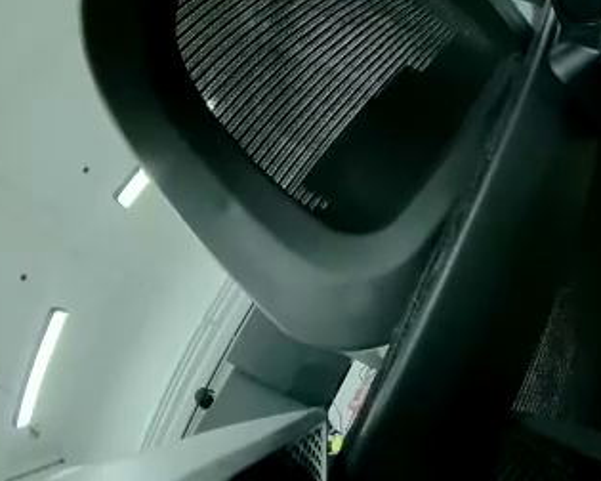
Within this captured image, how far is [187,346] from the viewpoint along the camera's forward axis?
2.956 m

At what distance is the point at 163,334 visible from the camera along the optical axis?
9.623 feet

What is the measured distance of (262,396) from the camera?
887 mm

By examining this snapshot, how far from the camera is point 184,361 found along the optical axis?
2915mm

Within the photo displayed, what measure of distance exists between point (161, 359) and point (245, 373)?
8.111 ft

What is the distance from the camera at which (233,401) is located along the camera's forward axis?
860 mm

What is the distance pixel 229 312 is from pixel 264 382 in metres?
2.354

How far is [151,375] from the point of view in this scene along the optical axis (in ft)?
9.275

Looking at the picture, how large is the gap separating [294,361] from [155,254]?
8.638ft

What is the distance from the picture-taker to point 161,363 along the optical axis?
2869 millimetres

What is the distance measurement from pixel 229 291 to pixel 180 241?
745 millimetres

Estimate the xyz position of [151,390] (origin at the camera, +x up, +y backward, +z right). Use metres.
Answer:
(-1.453, -2.790, -1.615)

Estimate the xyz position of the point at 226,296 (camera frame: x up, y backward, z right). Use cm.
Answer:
(-58.5, -317.1, -80.7)

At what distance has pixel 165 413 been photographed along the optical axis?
2.758 metres

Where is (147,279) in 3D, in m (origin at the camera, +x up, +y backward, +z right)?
(-0.365, -3.017, -1.586)

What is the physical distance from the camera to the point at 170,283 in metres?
3.085
